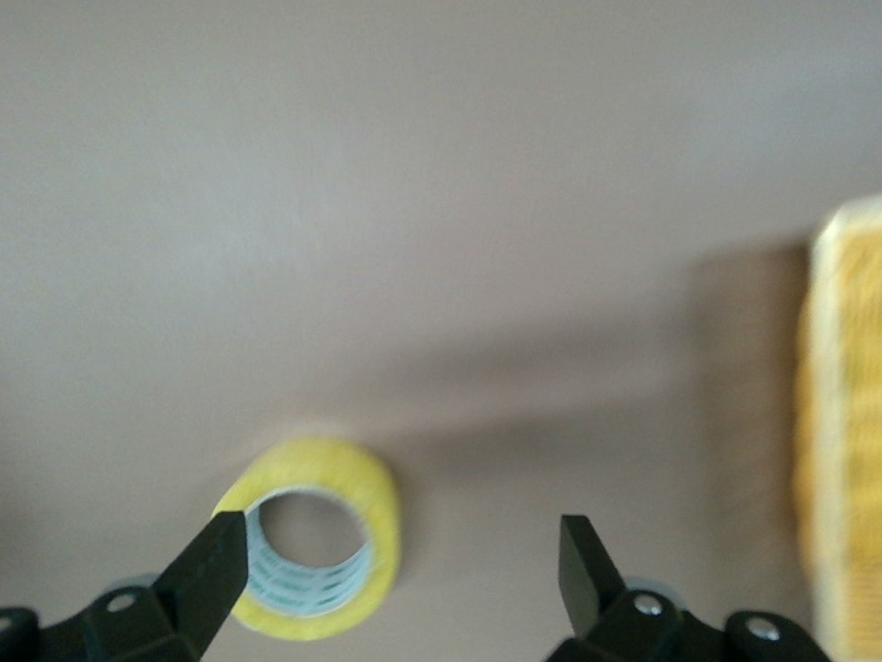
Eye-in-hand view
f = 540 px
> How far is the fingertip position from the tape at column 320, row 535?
around 21.7 cm
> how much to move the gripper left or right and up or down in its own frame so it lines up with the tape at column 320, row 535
7.0 cm to the left, 9.7 cm down
